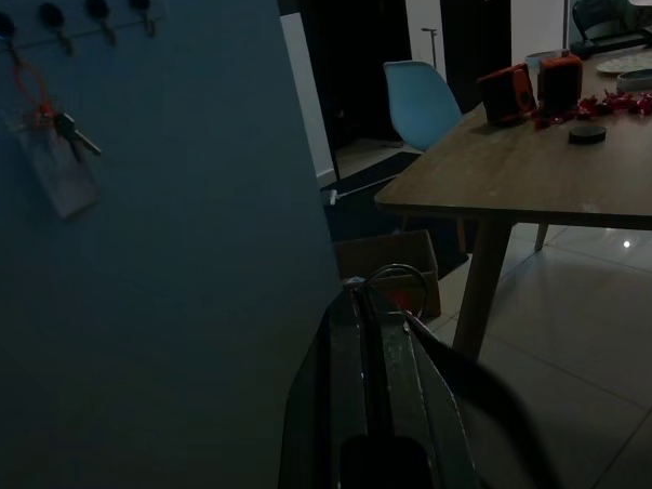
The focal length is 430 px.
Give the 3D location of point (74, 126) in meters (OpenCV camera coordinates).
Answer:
(-0.244, -0.115, 0.423)

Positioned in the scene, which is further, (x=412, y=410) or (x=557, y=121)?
(x=557, y=121)

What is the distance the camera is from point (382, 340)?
3.27 inches

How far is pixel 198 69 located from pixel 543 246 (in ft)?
5.026

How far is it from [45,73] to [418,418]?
470 mm

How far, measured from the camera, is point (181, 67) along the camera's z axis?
476mm

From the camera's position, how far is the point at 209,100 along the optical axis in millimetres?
505

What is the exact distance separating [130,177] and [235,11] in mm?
221

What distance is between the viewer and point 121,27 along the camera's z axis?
430mm

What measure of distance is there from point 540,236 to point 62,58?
1624 millimetres

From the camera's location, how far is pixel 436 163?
702 millimetres

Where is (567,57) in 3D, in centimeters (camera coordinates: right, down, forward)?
(41.1, -31.8, 74.3)

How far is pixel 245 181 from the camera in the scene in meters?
0.564

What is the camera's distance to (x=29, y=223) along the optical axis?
0.430 meters

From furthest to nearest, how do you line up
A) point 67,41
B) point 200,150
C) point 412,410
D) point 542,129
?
point 542,129 > point 200,150 > point 67,41 > point 412,410

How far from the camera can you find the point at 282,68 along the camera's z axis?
0.554 m

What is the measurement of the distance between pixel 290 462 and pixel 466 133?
2.638 ft

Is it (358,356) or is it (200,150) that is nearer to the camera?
(358,356)

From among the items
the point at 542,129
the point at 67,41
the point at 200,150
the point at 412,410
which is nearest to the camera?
the point at 412,410

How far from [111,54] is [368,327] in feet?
1.494

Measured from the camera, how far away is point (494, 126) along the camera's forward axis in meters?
0.789

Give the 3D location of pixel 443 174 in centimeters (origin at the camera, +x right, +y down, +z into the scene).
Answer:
(17.7, -10.5, 65.7)

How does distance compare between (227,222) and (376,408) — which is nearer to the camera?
(376,408)
